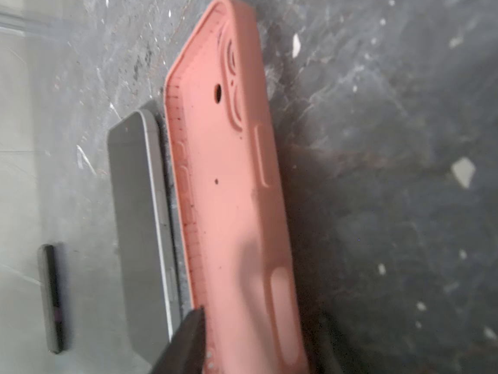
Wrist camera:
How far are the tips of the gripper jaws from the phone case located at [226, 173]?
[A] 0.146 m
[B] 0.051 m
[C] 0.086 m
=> [B] 0.051 m
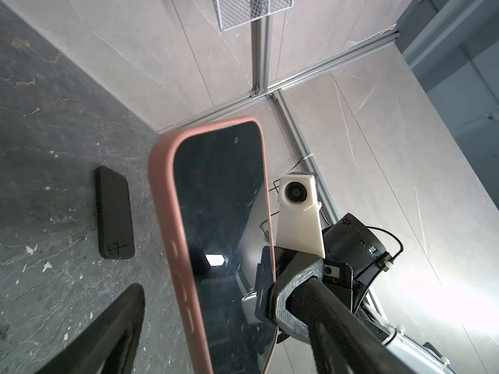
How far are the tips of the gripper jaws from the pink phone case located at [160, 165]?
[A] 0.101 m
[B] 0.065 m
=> [B] 0.065 m
